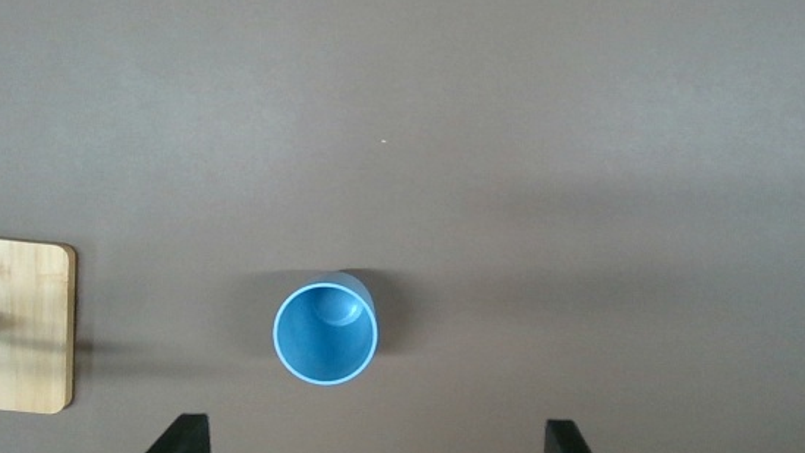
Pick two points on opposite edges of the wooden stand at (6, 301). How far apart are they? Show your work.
Actual size ≈ 15.7 cm
Opposite edges: (4, 408), (8, 241)
Size in pixels = √((8 - 4)² + (408 - 241)²) = 167 px
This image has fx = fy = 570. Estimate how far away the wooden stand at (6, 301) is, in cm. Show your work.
Depth = focal length · actual size / size in pixels = 570 · 15.7 / 167 = 53.6 cm
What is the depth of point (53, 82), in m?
0.50
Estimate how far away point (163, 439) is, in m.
0.13
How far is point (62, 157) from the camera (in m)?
0.51
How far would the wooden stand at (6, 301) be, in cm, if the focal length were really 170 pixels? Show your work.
Depth = focal length · actual size / size in pixels = 170 · 15.7 / 167 = 16.0 cm
